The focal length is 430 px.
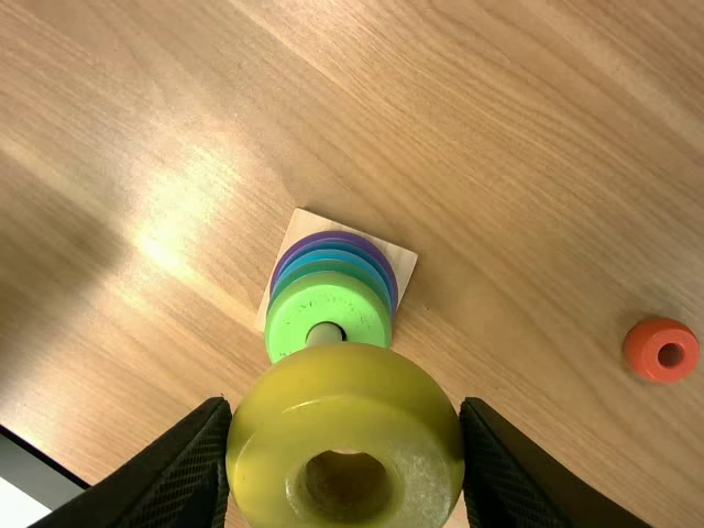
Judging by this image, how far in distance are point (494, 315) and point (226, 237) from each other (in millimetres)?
192

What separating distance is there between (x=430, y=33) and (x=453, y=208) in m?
0.111

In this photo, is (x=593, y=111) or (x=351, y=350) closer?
(x=351, y=350)

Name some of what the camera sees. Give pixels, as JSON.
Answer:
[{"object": "yellow ring", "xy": [347, 381]}]

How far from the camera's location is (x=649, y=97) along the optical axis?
0.886 feet

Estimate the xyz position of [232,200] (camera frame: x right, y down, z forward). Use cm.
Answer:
(-7.5, -4.4, 28.5)

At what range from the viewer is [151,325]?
0.984 ft

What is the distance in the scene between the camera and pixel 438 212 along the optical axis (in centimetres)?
28.4

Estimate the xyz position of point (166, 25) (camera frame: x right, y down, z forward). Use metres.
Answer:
(-0.113, -0.153, 0.268)

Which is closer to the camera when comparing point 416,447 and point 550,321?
point 416,447

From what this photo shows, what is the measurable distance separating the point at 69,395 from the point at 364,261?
250 mm

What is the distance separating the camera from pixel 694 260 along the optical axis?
0.941 feet

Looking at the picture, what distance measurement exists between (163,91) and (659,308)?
1.198ft

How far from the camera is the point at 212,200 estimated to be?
28.6 cm

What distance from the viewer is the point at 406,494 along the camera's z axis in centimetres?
8.0

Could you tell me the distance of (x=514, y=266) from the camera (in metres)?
0.289

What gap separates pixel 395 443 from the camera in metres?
0.076

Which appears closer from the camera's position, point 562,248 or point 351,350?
point 351,350
